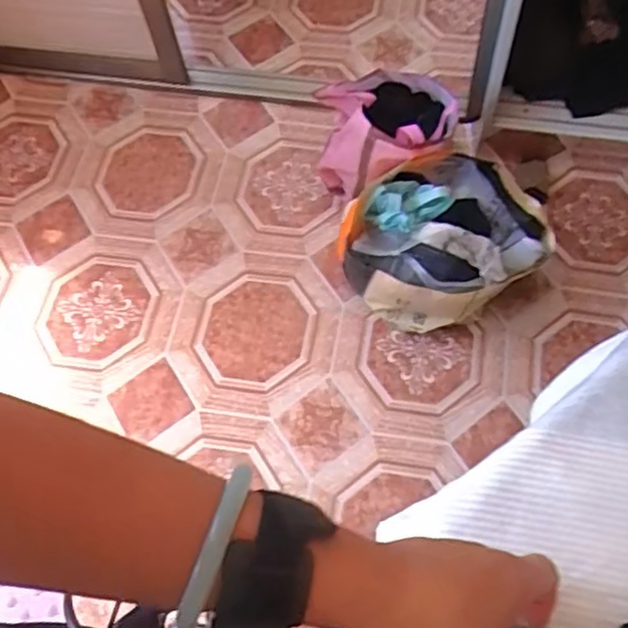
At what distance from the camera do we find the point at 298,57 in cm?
156.3

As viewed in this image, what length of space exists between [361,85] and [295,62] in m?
0.33

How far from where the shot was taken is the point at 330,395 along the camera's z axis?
1.22 metres

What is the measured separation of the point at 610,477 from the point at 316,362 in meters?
0.85

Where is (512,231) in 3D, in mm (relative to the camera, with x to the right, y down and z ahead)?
(332, -139, 1118)

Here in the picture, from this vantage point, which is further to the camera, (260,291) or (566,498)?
(260,291)

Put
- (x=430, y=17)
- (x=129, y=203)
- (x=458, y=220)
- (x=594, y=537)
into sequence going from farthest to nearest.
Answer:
1. (x=430, y=17)
2. (x=129, y=203)
3. (x=458, y=220)
4. (x=594, y=537)

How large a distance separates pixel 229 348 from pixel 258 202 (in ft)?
1.11

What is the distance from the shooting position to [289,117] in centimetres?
147.1

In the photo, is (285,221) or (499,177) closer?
(499,177)

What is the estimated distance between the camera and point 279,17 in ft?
5.09

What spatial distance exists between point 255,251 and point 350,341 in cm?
27.3

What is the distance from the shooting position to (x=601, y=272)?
128.7 cm

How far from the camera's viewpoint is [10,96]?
1559 millimetres

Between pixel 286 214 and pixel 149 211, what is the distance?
0.954 ft

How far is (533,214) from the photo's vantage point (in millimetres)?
1162

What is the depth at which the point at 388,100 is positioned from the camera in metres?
1.32

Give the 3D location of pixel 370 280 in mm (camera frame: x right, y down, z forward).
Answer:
(93, -55, 1099)

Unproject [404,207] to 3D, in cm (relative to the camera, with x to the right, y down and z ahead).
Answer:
(15.2, -17.8, 111.8)

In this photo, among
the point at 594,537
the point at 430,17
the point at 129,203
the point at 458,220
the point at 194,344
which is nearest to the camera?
the point at 594,537

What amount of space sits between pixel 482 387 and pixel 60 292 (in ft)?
2.73

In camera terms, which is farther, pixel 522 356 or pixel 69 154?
pixel 69 154

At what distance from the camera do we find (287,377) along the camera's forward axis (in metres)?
1.24
